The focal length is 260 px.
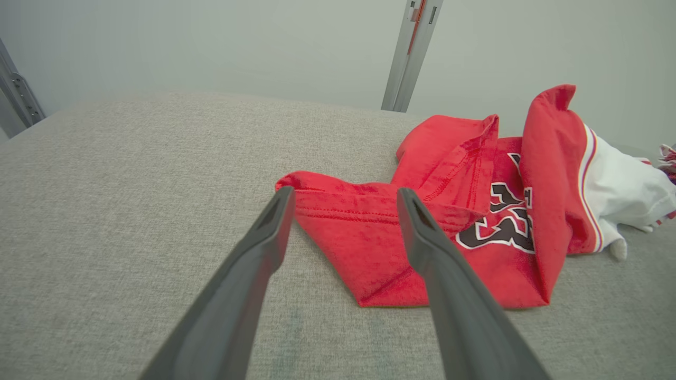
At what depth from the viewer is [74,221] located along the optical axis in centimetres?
17.5

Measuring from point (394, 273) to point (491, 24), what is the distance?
68.7cm

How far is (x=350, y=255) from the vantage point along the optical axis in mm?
160

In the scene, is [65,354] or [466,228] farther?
[466,228]

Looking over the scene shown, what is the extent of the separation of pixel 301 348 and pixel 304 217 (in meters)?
0.075

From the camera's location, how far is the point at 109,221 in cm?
17.8

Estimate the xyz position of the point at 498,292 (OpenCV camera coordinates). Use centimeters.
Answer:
(10.6, 7.3, 16.6)

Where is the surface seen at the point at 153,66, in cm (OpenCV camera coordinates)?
(-46.3, -29.0, 63.2)

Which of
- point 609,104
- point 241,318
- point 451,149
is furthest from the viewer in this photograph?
point 609,104

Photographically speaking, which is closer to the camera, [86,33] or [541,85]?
[86,33]

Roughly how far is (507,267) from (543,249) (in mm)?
29

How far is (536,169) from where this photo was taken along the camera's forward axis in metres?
0.214

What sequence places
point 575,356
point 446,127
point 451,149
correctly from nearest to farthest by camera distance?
point 575,356
point 451,149
point 446,127

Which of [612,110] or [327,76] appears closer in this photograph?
[327,76]

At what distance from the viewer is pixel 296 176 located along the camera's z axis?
0.186 metres

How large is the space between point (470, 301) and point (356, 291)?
0.103 m

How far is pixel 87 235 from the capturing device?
16.8 centimetres

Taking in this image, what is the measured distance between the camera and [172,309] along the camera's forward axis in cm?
14.2

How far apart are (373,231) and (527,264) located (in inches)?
4.68

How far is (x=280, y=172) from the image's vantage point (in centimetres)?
23.8

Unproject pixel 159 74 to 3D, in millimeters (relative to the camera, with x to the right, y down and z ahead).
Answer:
(-457, -276, 643)

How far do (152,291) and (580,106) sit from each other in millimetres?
1033

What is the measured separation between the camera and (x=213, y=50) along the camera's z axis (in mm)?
613
